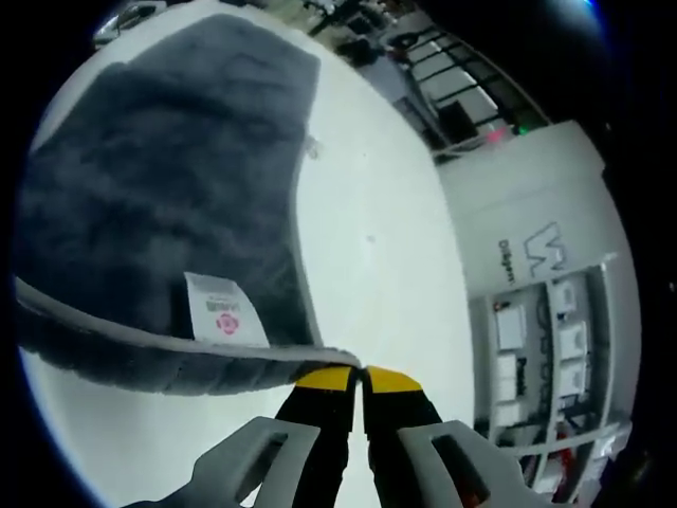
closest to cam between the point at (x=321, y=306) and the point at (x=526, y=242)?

the point at (x=321, y=306)

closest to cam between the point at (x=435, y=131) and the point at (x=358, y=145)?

the point at (x=358, y=145)

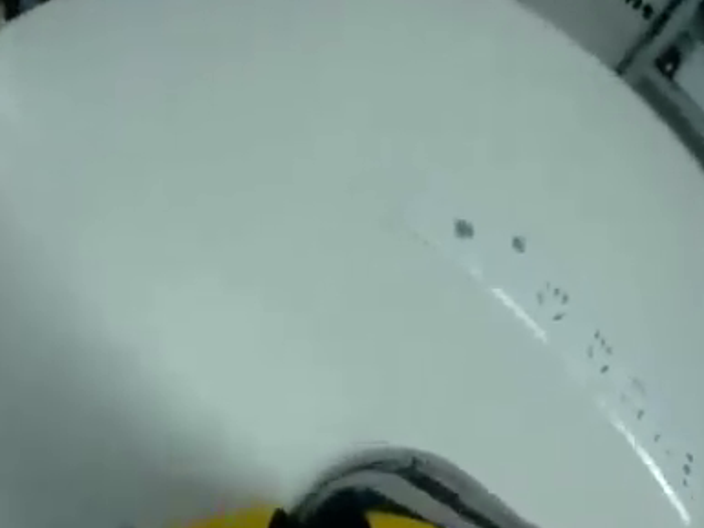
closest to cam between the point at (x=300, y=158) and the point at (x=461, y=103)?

the point at (x=300, y=158)

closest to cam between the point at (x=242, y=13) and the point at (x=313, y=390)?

the point at (x=313, y=390)

